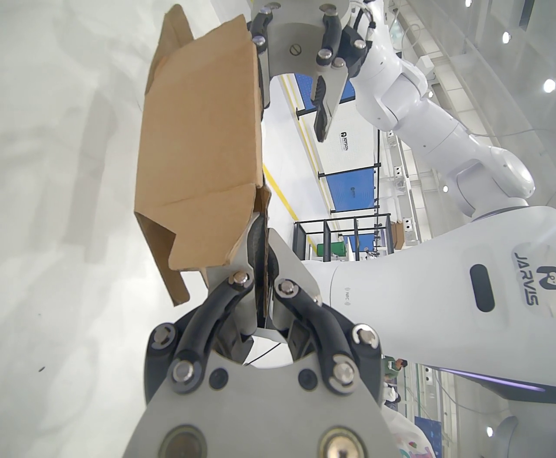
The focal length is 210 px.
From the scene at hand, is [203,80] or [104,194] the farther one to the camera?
[104,194]

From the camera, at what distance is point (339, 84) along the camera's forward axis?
134mm

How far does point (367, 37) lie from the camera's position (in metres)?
0.187

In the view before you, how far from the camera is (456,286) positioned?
1.018ft

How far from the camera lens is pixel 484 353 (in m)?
0.261

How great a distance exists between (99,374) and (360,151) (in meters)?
3.908

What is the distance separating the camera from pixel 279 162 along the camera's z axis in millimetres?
2349

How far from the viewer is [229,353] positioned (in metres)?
0.082

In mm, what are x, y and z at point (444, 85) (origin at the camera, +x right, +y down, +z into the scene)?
(3757, -3108, 4044)

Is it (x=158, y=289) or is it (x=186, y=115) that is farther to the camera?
(x=158, y=289)

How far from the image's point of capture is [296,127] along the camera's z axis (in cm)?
308.0

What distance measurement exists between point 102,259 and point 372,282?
0.456 metres

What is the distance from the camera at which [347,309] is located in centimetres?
44.3

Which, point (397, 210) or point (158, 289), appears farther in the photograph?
point (397, 210)

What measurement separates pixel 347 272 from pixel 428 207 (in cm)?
537.0

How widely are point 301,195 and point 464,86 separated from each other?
4.192 meters

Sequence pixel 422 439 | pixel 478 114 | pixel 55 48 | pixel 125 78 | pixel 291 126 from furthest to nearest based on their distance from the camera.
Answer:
1. pixel 478 114
2. pixel 291 126
3. pixel 422 439
4. pixel 125 78
5. pixel 55 48

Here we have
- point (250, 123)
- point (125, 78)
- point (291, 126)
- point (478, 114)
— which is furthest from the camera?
point (478, 114)

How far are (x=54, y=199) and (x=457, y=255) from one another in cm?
52.6

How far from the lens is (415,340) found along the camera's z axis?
13.55 inches

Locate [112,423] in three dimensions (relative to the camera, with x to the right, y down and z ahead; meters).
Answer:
(-0.152, 0.190, 0.187)

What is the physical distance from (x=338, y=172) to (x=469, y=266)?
149.35 inches

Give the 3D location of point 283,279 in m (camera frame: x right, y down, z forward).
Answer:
(0.008, 0.021, 0.094)
